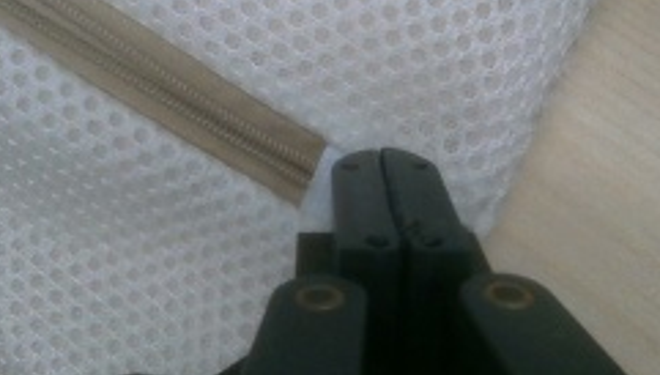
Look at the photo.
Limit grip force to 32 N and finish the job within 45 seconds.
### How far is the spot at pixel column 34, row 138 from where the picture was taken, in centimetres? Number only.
10

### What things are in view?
White mesh fabric, a tan zipper, a black gripper and a light surface

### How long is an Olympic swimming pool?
50 metres

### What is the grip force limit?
32 N

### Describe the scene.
A black gripper with its fingers close together is over white mesh fabric, near the end of a tan zipper. The fabric rests on a pale, wood-look surface. The image is somewhat blurry.

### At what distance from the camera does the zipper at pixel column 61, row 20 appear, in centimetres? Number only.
10

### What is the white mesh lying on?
A pale, wood-look surface

